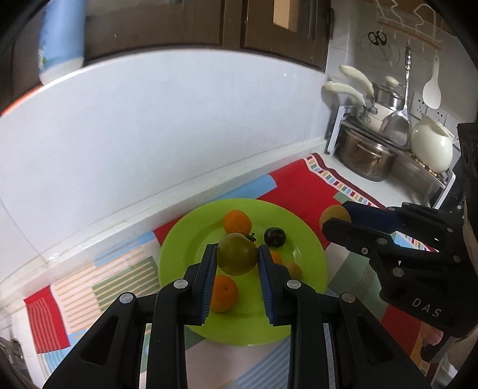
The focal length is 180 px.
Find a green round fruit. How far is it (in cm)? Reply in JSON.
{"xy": [236, 254], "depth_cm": 10.7}
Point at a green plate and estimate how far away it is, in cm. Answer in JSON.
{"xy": [244, 326], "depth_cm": 16.3}
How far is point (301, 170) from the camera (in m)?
0.408
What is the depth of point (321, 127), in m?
0.452
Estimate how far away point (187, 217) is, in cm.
26.5
